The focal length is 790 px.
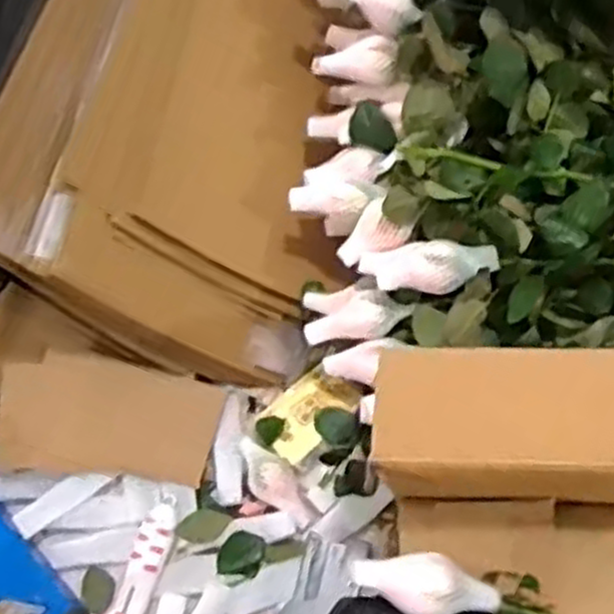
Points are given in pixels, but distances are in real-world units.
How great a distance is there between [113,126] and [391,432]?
0.309 meters

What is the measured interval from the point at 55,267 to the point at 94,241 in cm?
2.9

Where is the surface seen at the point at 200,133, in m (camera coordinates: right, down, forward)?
(-0.076, -0.130, 0.643)

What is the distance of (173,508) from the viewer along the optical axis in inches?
24.80

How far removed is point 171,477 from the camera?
25.64 inches

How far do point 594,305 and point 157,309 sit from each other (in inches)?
12.22

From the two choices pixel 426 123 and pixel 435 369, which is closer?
pixel 435 369

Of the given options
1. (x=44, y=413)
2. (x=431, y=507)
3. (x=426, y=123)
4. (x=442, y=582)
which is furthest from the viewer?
(x=44, y=413)

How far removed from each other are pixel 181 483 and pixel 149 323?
0.137m

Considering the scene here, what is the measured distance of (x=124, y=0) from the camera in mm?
646

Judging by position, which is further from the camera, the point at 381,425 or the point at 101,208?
the point at 101,208

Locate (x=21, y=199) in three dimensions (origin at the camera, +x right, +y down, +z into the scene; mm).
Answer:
(-176, -66, 555)

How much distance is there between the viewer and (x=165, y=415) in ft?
2.169

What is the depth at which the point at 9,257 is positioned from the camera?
54.7cm

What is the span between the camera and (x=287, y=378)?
0.683 meters

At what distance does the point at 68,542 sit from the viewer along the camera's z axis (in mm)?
646

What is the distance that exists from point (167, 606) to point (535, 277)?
36.0 cm

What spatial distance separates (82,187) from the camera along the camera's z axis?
0.579m

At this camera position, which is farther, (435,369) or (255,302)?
(255,302)

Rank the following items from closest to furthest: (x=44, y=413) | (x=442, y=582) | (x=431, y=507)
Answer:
(x=442, y=582)
(x=431, y=507)
(x=44, y=413)

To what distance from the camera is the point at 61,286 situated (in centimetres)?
56.7

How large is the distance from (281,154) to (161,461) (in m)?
0.269

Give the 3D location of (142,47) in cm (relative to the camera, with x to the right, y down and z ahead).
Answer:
(-11.4, -18.7, 62.8)
